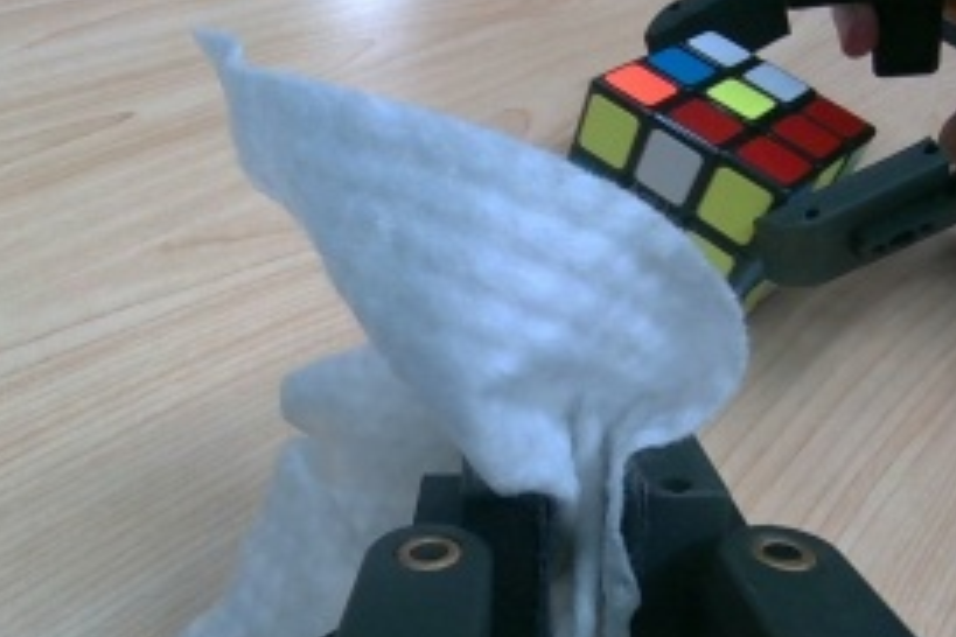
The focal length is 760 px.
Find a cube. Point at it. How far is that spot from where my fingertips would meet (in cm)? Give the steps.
Where the fingertips would meet: at (559, 453), depth ≈ 11.2 cm
Cube: at (709, 131), depth ≈ 17.6 cm
Ahead = object depth − fingertip depth = 17.6 − 11.2 = 6.4 cm
Right of the fingertips ≈ 4.1 cm
Down from the fingertips ≈ -7.1 cm
Distance = √(ahead² + right² + down²) = √(6.4² + 4.1² + (-7.1)²) = 10.4 cm
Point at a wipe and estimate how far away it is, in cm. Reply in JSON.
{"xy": [548, 313], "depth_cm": 8.4}
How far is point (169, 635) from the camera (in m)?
0.14
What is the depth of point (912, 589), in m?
0.18
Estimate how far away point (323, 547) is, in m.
0.13
